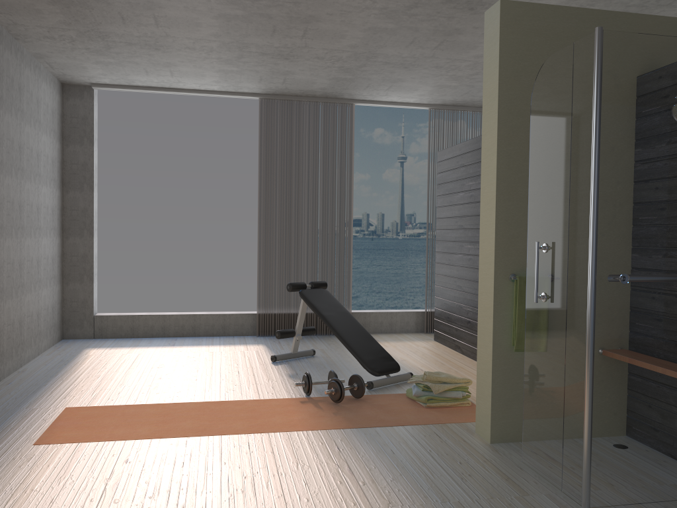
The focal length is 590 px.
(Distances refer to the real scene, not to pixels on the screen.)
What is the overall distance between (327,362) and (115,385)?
6.14 feet

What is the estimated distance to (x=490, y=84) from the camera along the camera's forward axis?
339cm

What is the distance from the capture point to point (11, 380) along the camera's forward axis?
462cm

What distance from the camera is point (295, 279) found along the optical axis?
6812 millimetres

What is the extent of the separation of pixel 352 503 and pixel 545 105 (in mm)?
2077

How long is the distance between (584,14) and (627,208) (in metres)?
1.48

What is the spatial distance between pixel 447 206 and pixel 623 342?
3.91m

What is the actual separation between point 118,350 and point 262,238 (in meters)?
1.96

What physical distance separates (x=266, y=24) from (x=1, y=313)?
3.05 m

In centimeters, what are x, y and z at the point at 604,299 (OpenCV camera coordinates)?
(114, 19, 252)

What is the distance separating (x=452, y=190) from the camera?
6.19m

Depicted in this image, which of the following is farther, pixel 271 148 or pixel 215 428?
pixel 271 148

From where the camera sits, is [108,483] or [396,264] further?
[396,264]

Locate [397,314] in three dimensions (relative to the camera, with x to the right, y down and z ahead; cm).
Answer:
(71, 74, 715)

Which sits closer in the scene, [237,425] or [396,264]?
[237,425]

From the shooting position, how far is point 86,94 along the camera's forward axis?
6367 mm

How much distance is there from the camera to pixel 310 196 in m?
6.82

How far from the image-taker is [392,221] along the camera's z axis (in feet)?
120

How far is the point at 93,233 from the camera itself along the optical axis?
643 cm

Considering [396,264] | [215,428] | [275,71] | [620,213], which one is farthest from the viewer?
[396,264]

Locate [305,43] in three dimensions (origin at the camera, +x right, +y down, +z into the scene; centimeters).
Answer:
(-27, -174, 485)

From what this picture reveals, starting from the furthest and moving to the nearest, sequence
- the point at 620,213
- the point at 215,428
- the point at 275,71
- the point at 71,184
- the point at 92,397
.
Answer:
the point at 71,184 > the point at 275,71 > the point at 92,397 > the point at 215,428 > the point at 620,213

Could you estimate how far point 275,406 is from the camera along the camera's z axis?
402 centimetres
